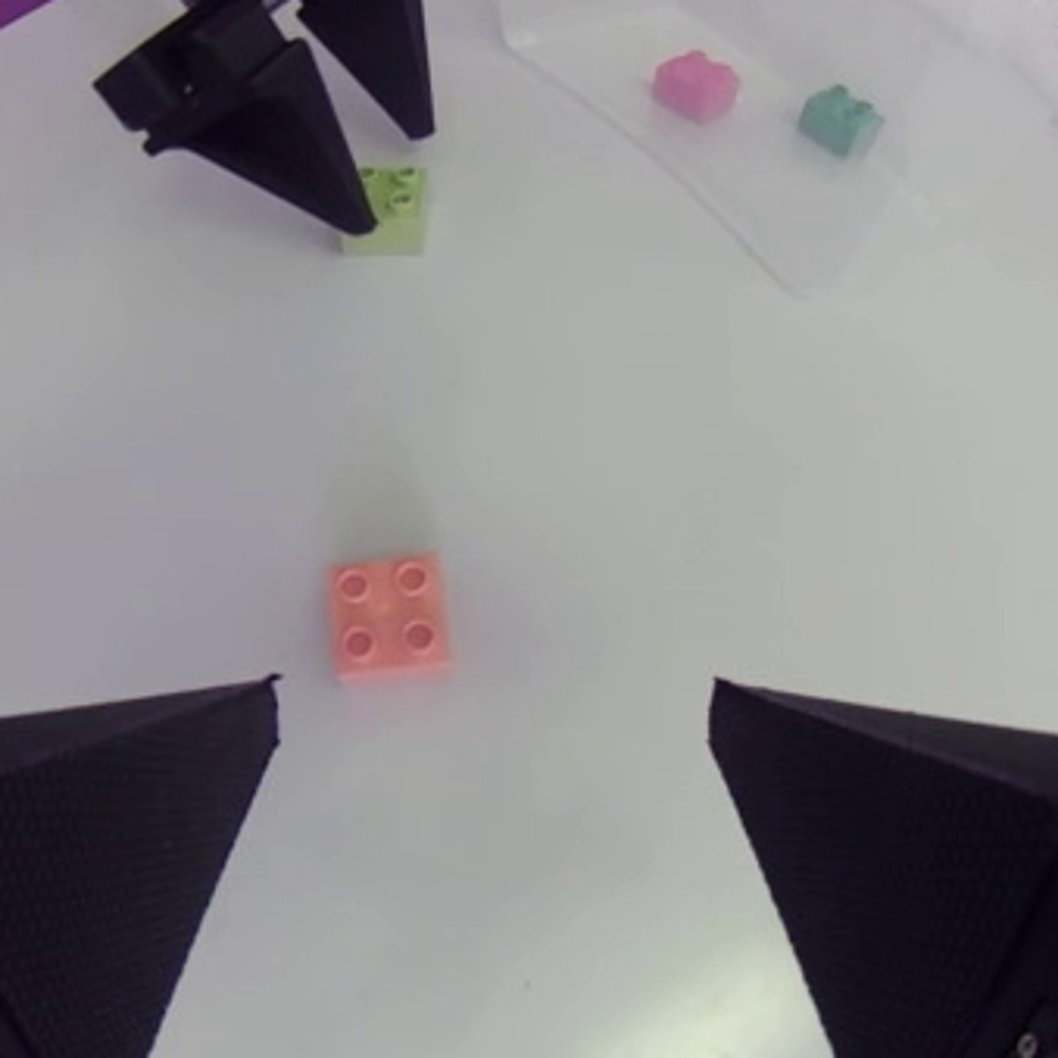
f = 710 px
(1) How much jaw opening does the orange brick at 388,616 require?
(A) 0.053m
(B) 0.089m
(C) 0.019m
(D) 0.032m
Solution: (D) 0.032m
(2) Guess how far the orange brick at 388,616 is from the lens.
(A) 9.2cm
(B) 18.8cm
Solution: (B) 18.8cm
